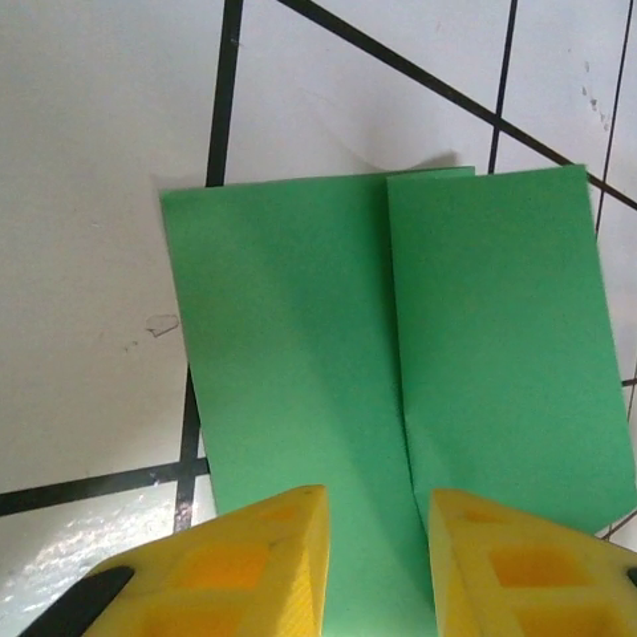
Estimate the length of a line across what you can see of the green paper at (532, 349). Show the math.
True size ≈ 5.4 cm
Endpoints: (401, 365), (612, 340)
Size in pixels = √((612 − 401)² + (365 − 340)²) = 212 px
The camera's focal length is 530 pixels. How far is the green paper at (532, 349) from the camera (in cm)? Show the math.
Distance = focal length × true size / size in pixels = 530 × 5.4 / 212 = 13.5 cm
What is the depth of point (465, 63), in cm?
15.6
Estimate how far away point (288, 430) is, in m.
0.126
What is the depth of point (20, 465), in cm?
8.6
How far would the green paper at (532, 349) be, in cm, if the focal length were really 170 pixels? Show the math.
Distance = focal length × true size / size in pixels = 170 × 5.4 / 212 = 4.3 cm
